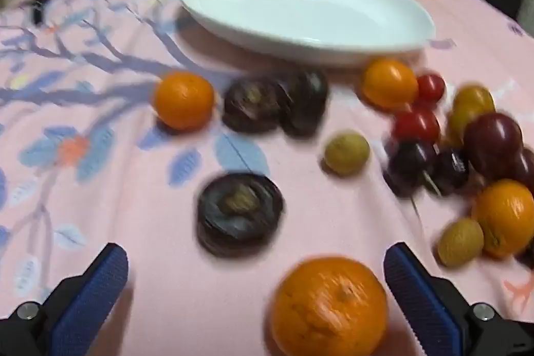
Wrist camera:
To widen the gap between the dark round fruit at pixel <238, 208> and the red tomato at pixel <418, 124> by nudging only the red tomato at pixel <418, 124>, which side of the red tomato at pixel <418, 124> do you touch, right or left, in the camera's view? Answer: Left
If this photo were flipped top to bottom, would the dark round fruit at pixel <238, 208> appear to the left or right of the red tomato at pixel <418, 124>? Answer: Left
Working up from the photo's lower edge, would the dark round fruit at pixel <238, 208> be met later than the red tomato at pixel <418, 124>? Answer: No
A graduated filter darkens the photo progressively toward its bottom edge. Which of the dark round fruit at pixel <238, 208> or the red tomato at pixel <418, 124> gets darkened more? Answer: The dark round fruit
